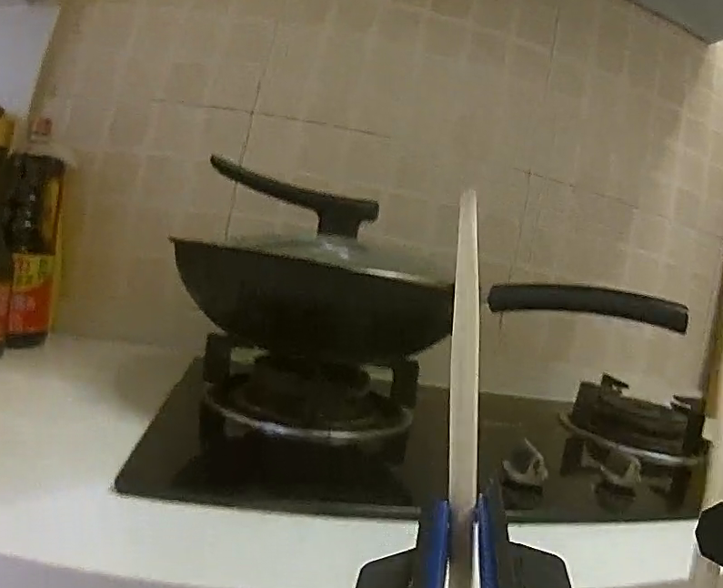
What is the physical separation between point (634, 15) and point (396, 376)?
84.1 cm

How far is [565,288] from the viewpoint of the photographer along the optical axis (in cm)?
45.0

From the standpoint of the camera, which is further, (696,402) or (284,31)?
(284,31)

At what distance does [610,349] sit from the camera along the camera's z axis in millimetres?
931

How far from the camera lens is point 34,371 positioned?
0.555 meters

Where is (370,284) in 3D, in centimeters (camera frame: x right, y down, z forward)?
(0.7, -0.8, 43.9)

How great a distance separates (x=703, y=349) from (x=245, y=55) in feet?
3.296

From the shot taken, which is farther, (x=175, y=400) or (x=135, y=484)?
(x=175, y=400)

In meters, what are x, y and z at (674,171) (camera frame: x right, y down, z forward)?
(0.578, -0.252, 0.925)

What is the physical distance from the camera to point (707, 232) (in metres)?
0.945

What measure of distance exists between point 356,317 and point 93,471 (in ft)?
0.800

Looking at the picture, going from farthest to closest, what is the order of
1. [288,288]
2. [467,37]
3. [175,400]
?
[467,37] → [175,400] → [288,288]

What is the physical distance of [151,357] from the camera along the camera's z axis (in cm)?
72.7

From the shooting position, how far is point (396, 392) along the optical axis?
0.598m

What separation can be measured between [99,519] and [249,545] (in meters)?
0.094

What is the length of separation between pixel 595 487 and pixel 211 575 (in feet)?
1.130

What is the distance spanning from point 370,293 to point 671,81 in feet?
2.801

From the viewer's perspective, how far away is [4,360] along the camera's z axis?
57.1cm

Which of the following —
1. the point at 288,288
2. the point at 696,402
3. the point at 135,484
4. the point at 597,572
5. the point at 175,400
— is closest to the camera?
the point at 597,572

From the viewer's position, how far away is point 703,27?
0.876 m

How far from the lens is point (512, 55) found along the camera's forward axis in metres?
0.863

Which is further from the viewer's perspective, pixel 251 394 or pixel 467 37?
pixel 467 37

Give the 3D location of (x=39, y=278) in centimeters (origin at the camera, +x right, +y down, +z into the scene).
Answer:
(-42.5, -3.5, 64.6)
